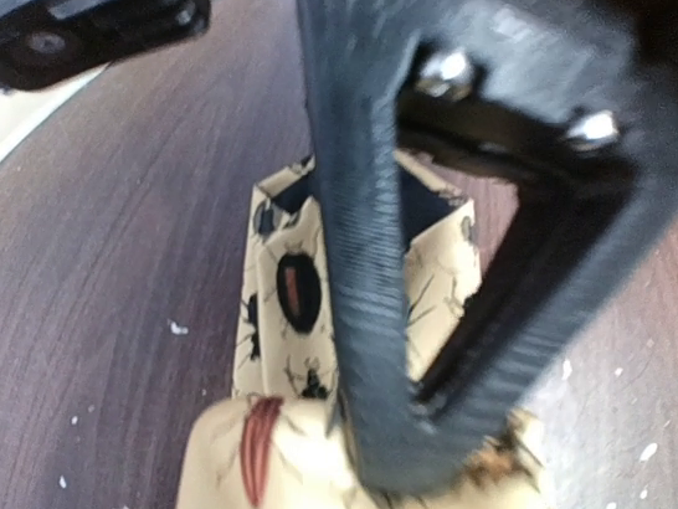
> Determine whether point (260, 287) or point (503, 149) is closer to the camera.
point (503, 149)
> Point (196, 185): less than 20 centimeters from camera?
Yes
> Find how much deeper point (56, 134) is than point (626, 409) in this image. (in centimeters) Leave out the unit.
9.1
> Estimate the real-world distance between point (456, 453) and point (626, 409). (in centimeters) Leave out the unit.
8.8
> Q: distance between point (503, 149) and point (260, 287)? (in centimeters) Leave out the unit.
8.1
> Could you estimate how far point (123, 296) is from the camera? (in centimeters) Leave out the unit.
13.8
